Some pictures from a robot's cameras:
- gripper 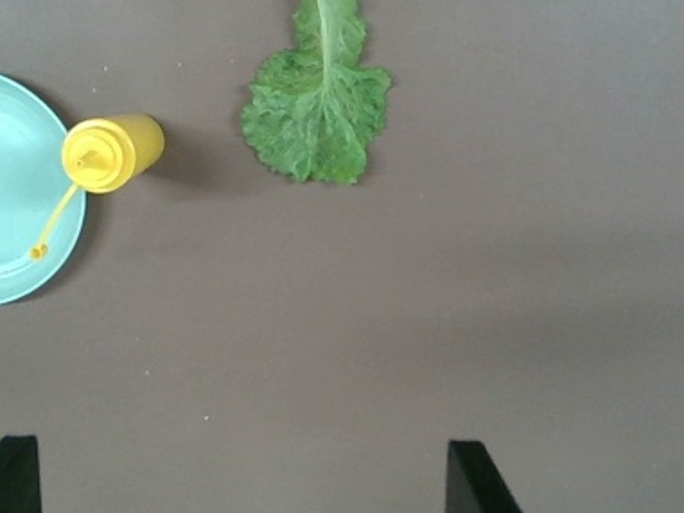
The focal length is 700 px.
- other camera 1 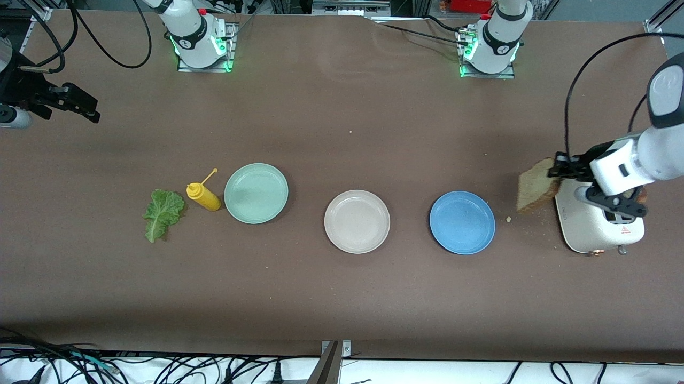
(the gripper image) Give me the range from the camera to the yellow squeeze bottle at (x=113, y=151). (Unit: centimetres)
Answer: 42.0 centimeters.
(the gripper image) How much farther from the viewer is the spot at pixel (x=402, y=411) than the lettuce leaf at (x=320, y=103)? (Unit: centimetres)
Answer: 8.9 centimeters.
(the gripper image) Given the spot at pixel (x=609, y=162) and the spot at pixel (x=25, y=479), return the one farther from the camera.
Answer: The spot at pixel (x=609, y=162).
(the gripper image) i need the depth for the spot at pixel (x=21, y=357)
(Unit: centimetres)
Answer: 60.6 centimeters.
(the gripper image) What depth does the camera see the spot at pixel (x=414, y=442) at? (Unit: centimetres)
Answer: 65.6 centimeters.
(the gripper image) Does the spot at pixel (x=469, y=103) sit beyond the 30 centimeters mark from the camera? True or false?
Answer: True.
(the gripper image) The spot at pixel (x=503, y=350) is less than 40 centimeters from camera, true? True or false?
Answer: False.
